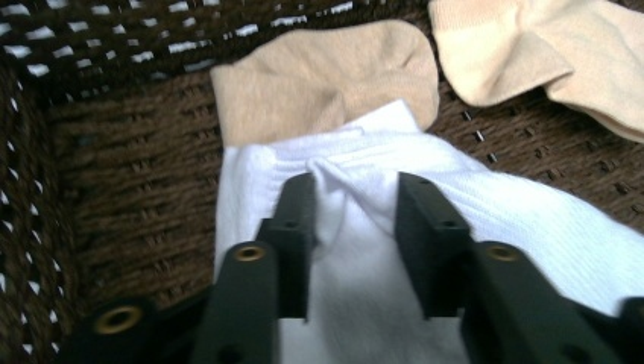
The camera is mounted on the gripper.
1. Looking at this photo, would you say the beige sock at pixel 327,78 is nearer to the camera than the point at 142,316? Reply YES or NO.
NO
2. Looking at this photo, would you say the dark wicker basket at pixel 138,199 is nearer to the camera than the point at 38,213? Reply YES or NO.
NO
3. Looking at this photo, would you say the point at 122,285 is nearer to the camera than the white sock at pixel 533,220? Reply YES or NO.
NO
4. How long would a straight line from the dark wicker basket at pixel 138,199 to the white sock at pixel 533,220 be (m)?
Close to 0.148m.
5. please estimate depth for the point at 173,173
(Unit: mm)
It's about 146mm away.
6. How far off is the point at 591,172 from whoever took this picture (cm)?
Depth: 16.0cm.
